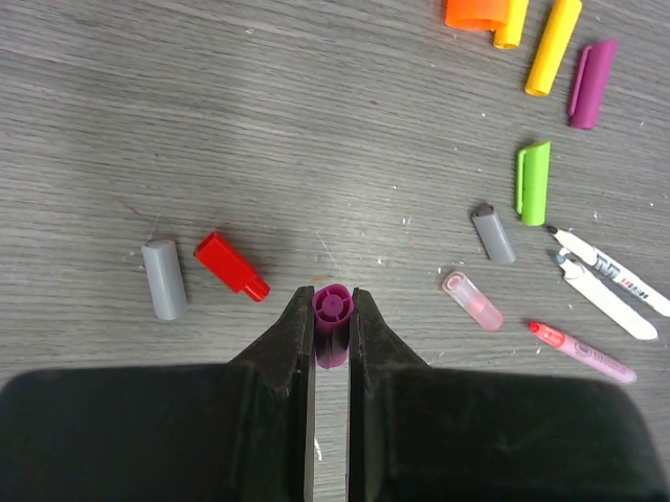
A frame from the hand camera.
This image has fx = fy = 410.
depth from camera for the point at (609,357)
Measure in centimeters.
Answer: From the viewpoint of this photo, the point at (609,357) is 27.0 centimeters away.
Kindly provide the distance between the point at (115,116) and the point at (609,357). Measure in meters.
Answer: As the crow flies, the point at (115,116) to the point at (609,357) is 0.313 meters.
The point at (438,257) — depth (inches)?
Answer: The distance between the lens and the point at (438,257) is 8.2 inches.
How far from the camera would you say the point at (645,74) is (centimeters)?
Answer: The range from the camera to the point at (645,74) is 22.0 centimeters.
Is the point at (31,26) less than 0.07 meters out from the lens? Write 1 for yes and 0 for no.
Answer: 0
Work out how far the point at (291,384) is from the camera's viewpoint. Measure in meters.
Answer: From the lens, the point at (291,384) is about 0.068 meters away.
